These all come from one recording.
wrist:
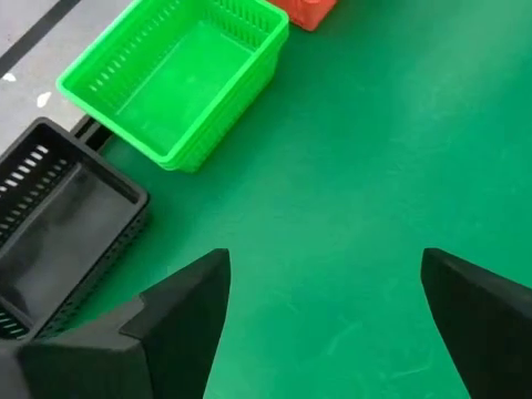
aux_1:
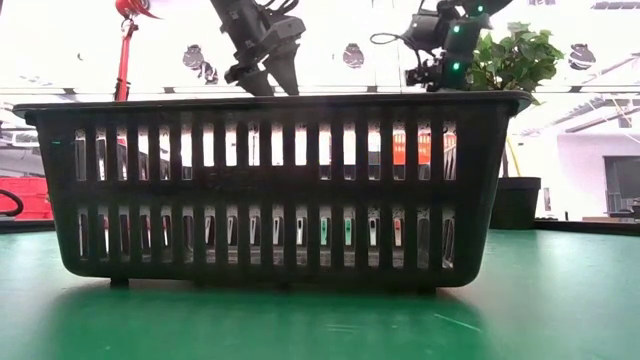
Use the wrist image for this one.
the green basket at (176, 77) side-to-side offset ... 12 centimetres to the left
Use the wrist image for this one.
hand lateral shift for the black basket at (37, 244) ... 23 centimetres to the left
